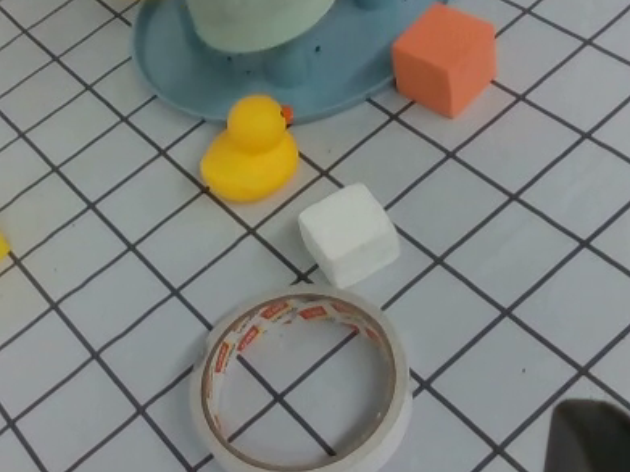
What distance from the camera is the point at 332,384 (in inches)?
16.59

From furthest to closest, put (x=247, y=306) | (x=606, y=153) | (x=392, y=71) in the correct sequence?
(x=392, y=71), (x=606, y=153), (x=247, y=306)

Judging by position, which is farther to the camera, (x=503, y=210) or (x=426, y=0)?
(x=426, y=0)

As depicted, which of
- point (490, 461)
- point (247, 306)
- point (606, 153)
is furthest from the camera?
point (606, 153)

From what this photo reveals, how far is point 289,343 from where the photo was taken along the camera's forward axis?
17.19 inches

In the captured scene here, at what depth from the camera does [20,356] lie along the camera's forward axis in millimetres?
463

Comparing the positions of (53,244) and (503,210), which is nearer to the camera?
(503,210)

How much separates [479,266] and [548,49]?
0.462 ft

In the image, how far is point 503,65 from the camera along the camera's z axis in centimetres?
51.6

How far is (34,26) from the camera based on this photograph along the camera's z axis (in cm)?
61.9

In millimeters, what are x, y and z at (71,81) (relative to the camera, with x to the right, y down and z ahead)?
(-146, -93, 578)

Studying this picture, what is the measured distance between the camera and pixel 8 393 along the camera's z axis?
45.1cm

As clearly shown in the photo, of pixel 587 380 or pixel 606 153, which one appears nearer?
pixel 587 380

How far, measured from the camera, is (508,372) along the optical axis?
16.15 inches

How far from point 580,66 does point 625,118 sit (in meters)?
0.041

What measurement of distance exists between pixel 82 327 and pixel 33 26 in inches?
9.71

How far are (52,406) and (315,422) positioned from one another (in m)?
0.123

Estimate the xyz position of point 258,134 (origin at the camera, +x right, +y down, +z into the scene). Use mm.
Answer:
(-27, -49, 470)

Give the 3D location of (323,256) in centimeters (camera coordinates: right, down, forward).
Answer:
(0.4, 0.9, 43.5)

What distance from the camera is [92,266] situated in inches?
19.18

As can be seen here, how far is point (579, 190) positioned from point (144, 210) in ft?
0.700

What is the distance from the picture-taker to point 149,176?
0.517 m

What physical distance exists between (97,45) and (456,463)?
34.5cm
